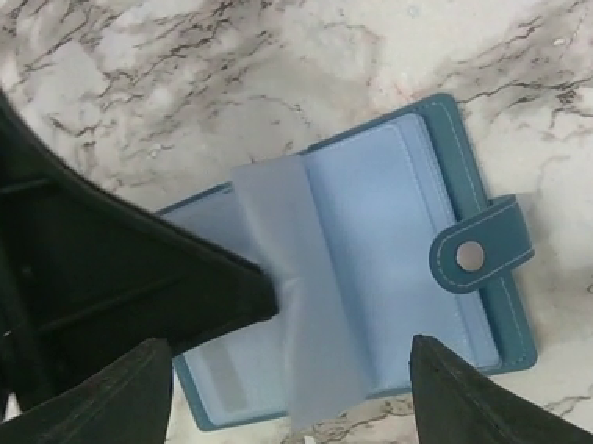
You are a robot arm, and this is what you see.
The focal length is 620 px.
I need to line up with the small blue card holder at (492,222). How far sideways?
0.063 m to the right
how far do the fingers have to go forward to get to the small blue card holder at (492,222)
Around 0.056 m
